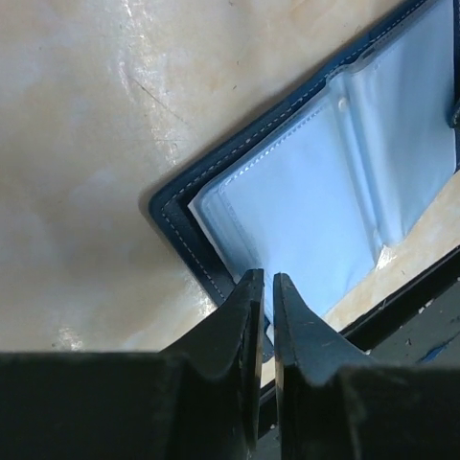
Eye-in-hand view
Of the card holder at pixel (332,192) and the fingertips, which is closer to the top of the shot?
The card holder at pixel (332,192) is closer to the top edge than the fingertips.
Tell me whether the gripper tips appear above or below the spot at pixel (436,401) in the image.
The gripper tips appear above the spot at pixel (436,401) in the image.
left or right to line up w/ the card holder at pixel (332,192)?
Going by the photo, right.
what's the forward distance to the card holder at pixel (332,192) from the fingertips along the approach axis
0.030 metres along the approach axis.
